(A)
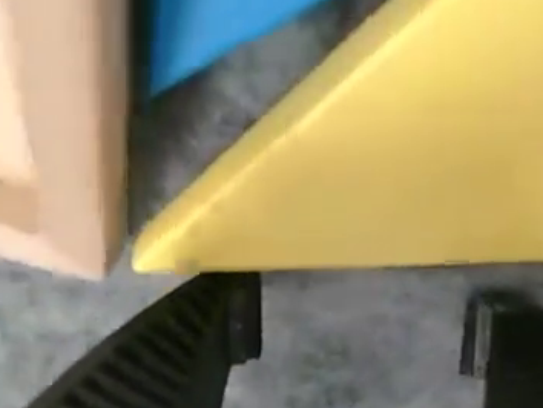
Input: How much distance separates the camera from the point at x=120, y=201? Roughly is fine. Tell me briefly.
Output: I'd say 12 centimetres.
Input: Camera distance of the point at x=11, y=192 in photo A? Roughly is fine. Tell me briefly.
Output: About 13 centimetres.
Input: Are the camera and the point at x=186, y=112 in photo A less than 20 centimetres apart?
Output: Yes.
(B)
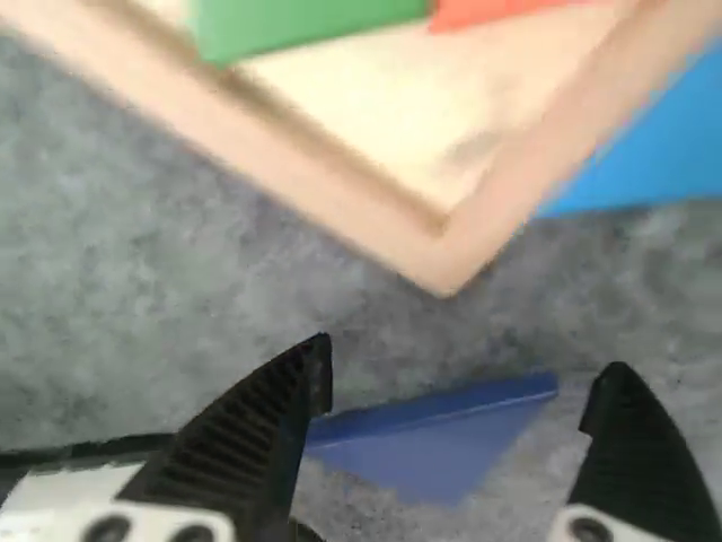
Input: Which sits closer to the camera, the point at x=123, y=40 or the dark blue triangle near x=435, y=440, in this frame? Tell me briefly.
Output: The point at x=123, y=40 is nearer the lens.
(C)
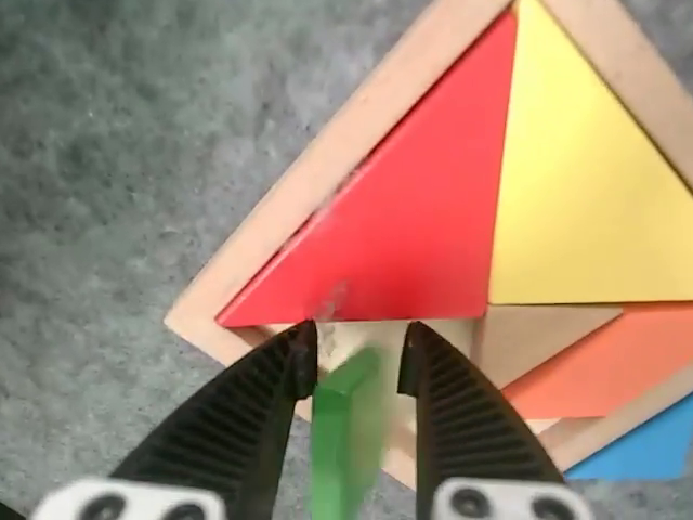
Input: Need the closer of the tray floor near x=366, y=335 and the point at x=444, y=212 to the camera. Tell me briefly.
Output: The point at x=444, y=212, I think.
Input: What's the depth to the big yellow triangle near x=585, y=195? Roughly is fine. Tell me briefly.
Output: Depth: 12 centimetres.
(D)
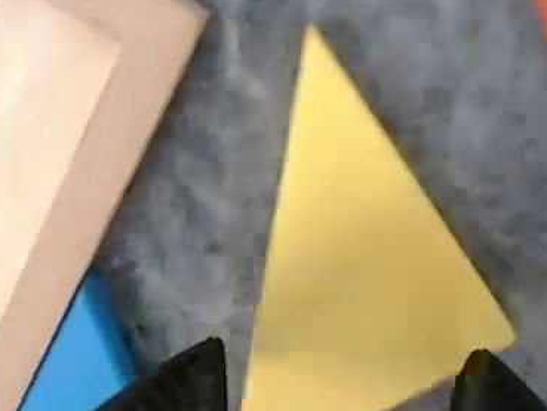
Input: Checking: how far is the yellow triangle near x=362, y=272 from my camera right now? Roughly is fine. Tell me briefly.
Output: Roughly 13 centimetres.
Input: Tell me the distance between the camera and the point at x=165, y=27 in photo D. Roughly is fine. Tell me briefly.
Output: I'd say 11 centimetres.
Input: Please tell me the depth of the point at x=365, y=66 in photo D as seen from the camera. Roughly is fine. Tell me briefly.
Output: The depth is 12 centimetres.
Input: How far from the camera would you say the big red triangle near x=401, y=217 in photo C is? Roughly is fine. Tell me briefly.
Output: Estimated at 12 centimetres.
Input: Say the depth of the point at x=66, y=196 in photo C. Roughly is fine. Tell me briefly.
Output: I'd say 13 centimetres.
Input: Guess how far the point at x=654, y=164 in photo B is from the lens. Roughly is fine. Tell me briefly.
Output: It's 9 centimetres away.
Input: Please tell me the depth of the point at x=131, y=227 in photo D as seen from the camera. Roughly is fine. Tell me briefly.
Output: I'd estimate 13 centimetres.
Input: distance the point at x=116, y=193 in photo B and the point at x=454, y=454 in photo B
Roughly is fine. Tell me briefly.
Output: The distance is about 11 centimetres.
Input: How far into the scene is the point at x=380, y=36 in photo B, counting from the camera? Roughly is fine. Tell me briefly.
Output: Approximately 9 centimetres.
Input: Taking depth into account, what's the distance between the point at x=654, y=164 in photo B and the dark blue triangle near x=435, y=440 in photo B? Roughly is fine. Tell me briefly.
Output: About 9 centimetres, straight-line.
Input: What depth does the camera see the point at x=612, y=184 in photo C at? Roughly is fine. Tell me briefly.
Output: 12 centimetres.
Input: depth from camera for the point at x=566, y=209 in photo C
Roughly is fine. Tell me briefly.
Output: It's about 12 centimetres away.
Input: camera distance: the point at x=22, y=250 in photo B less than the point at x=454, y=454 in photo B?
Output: Yes.
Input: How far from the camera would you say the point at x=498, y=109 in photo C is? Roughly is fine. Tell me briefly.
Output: Estimated at 11 centimetres.
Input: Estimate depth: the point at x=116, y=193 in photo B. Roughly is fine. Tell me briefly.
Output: It's 11 centimetres away.
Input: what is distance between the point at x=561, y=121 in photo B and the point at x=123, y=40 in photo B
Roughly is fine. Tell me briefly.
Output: Straight line: 8 centimetres.
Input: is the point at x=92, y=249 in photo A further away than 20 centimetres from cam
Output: No.
